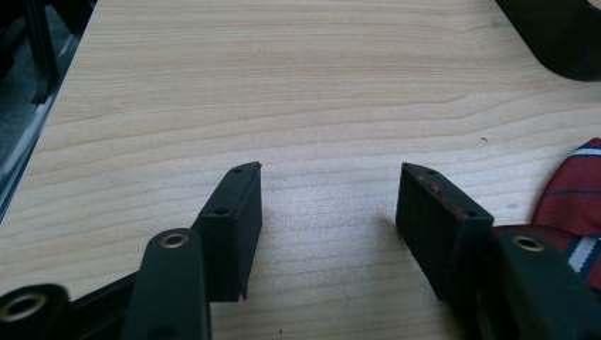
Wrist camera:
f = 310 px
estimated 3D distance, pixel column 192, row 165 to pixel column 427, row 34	140 millimeters
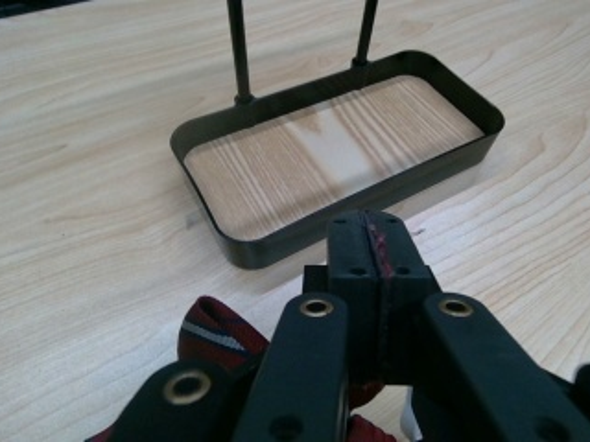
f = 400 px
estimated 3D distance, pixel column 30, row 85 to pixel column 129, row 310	208 millimeters
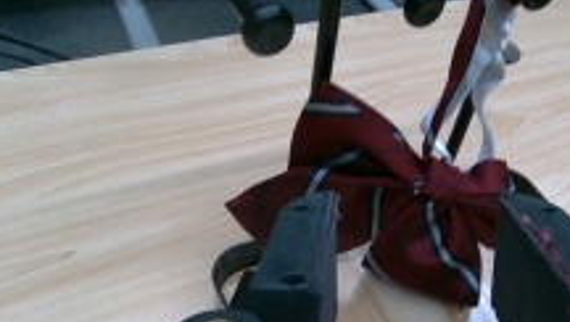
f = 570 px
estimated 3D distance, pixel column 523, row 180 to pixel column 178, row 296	215 millimeters
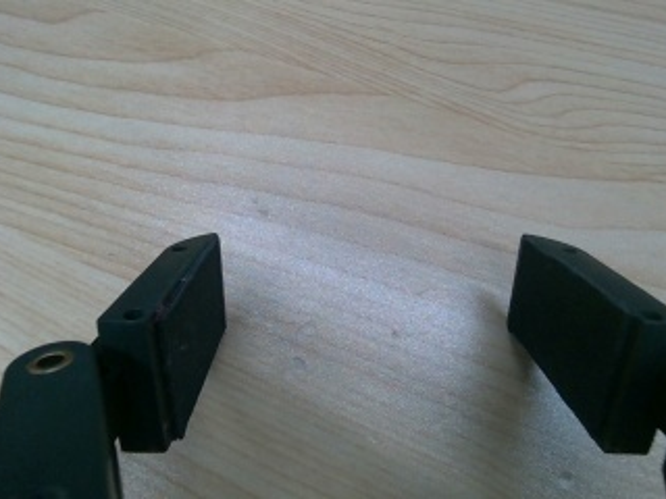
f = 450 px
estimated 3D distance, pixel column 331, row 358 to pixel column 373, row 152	60 millimeters
